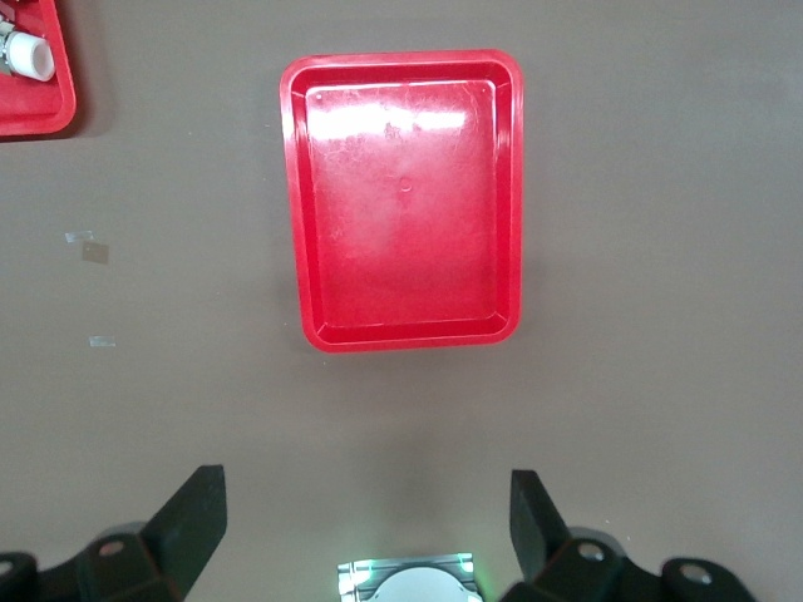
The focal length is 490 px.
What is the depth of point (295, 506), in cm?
67.2
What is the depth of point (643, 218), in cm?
59.6
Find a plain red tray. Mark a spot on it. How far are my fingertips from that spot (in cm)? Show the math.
Where the fingertips would meet: at (372, 479), depth: about 16.4 cm
Plain red tray: at (405, 143), depth: about 56.1 cm
Ahead = object depth - fingertip depth = 56.1 - 16.4 = 39.7 cm
Right of the fingertips: about 1.2 cm
Down from the fingertips: about -24.4 cm
Straight-line distance = sqrt(ahead^2 + right^2 + down^2) = sqrt(39.7^2 + 1.2^2 + (-24.4)^2) = 46.6 cm
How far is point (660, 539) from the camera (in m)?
0.712
